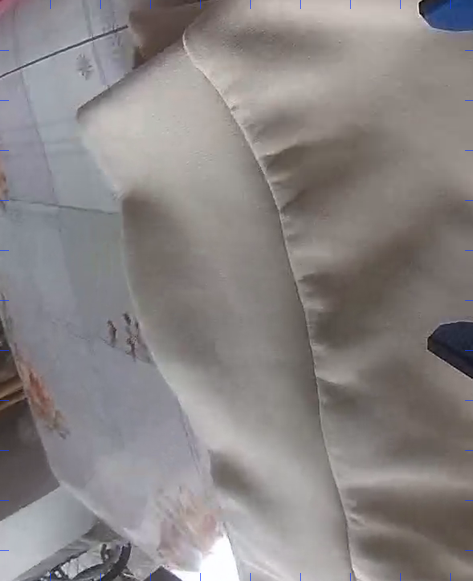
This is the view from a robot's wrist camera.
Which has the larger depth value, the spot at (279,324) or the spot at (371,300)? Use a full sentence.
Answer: Seen from the camera, of the spot at (279,324) and the spot at (371,300) the further one is the spot at (279,324).
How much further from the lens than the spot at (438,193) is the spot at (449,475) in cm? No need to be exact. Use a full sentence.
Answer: The difference in camera distance, the spot at (449,475) minus the spot at (438,193), is 3 centimetres.
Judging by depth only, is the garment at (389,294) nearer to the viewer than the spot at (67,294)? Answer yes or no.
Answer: Yes
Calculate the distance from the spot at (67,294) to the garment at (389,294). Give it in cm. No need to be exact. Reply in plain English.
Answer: Straight-line distance, the spot at (67,294) to the garment at (389,294): 29 centimetres.
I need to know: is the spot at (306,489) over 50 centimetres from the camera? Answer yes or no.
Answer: No
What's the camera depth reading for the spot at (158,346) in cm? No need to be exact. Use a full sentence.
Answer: The camera sees the spot at (158,346) at a depth of 22 centimetres.
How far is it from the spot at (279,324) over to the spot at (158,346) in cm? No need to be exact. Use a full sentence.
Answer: The vector from the spot at (279,324) to the spot at (158,346) has a length of 6 centimetres.
